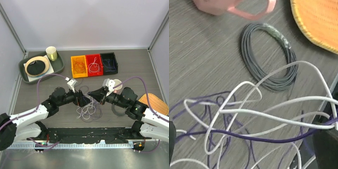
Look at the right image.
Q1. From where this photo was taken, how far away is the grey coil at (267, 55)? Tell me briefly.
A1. 418 millimetres or so.

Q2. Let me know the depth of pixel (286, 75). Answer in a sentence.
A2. I'd estimate 419 millimetres.

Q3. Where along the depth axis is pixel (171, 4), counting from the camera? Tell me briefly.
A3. Depth: 333 millimetres.

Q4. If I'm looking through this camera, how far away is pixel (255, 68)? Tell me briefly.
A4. Somewhere near 379 millimetres.

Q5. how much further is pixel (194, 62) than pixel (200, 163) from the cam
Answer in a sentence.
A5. The gap is 45 millimetres.

